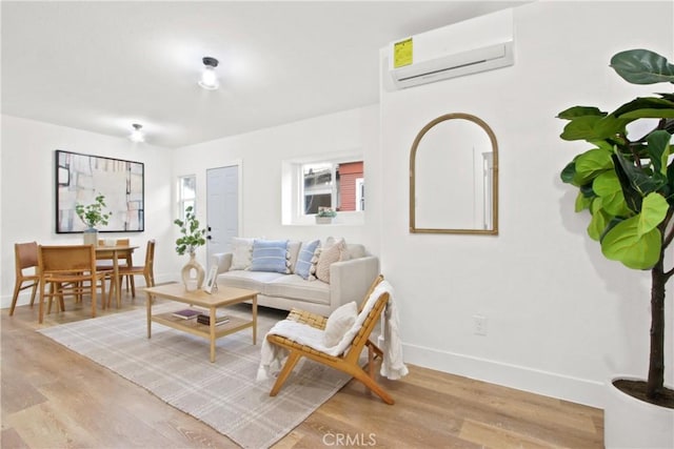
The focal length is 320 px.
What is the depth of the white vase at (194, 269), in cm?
288.9
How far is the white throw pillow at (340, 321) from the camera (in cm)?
199.1
